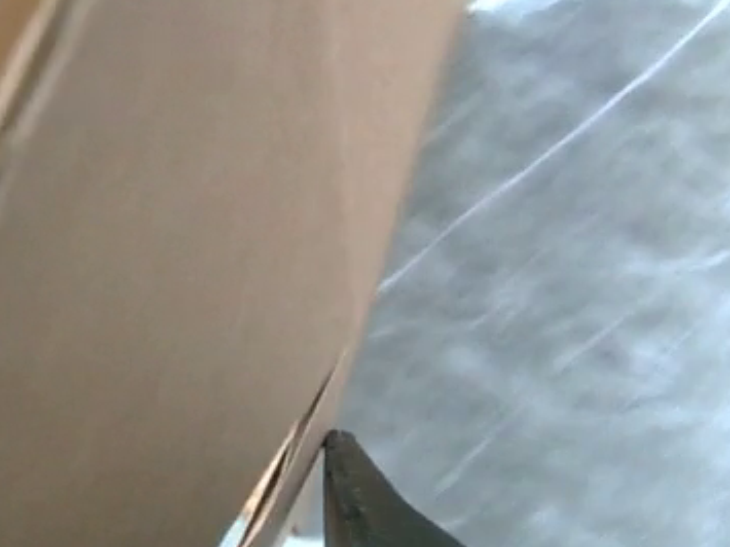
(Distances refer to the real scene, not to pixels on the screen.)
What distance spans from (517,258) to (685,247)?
2.73 inches

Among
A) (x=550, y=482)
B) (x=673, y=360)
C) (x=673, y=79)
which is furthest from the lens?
(x=673, y=79)

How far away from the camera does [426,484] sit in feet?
1.014

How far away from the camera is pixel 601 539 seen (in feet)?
0.988

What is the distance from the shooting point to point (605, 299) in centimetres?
34.2

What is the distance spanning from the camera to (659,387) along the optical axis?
1.071 ft

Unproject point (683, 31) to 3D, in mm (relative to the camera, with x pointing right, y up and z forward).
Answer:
(146, 110, 399)

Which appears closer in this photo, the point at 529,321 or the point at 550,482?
the point at 550,482

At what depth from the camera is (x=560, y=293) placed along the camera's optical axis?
1.126 feet

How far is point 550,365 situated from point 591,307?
0.102ft

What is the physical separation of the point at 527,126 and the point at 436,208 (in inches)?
2.30

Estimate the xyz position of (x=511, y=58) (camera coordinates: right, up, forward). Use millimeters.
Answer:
(67, 99, 393)

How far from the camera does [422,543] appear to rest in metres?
0.091

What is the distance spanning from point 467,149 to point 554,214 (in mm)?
48

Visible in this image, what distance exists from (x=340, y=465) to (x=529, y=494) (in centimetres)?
20.7

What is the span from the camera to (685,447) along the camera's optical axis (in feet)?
1.038

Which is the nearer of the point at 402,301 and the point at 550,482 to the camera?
the point at 550,482

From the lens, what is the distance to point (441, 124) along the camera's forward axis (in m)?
0.378

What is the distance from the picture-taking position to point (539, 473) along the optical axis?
1.021ft

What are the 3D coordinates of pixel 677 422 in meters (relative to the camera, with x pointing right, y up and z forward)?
(0.120, -0.058, 0.320)

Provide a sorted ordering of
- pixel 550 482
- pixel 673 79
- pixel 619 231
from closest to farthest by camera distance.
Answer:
pixel 550 482 < pixel 619 231 < pixel 673 79

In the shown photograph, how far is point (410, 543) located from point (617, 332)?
10.38 inches

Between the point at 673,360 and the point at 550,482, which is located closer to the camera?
the point at 550,482
